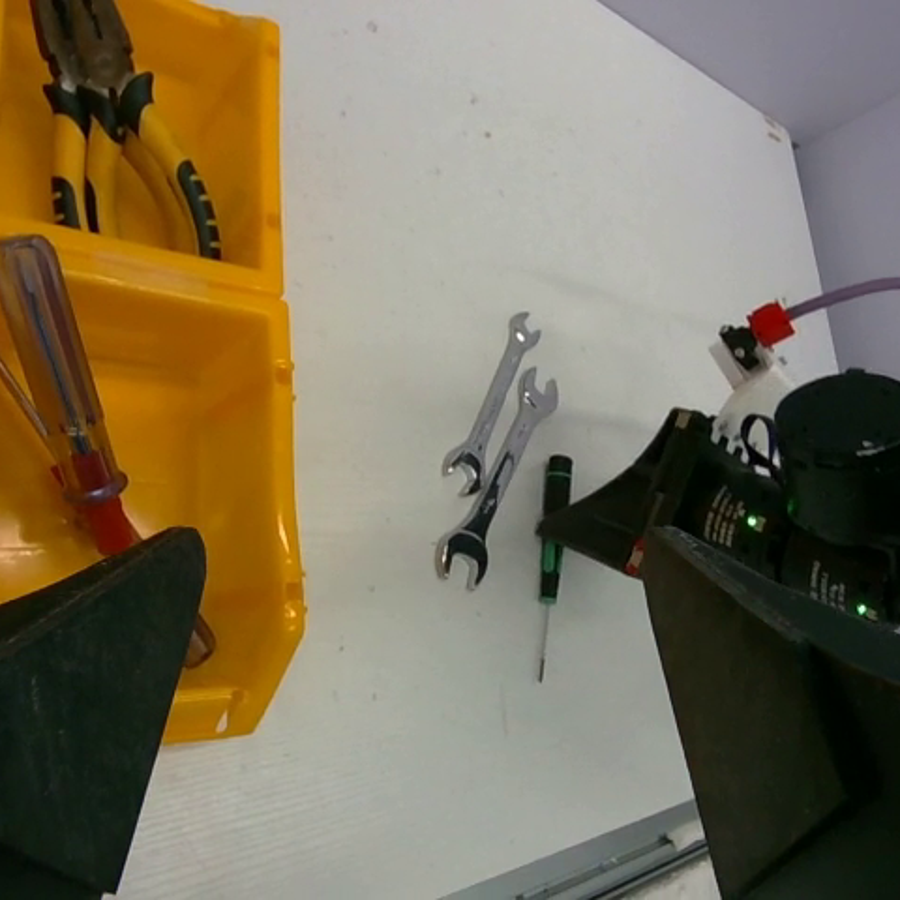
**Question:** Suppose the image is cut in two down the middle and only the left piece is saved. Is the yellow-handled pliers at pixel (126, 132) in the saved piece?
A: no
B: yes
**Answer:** B: yes

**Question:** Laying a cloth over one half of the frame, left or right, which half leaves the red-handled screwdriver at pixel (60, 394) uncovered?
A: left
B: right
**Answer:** B: right

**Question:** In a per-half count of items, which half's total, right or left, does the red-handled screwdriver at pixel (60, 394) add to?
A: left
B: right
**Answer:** A: left

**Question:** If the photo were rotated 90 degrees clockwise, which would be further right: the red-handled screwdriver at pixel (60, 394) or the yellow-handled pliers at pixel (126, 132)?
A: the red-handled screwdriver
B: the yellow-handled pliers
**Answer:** B: the yellow-handled pliers

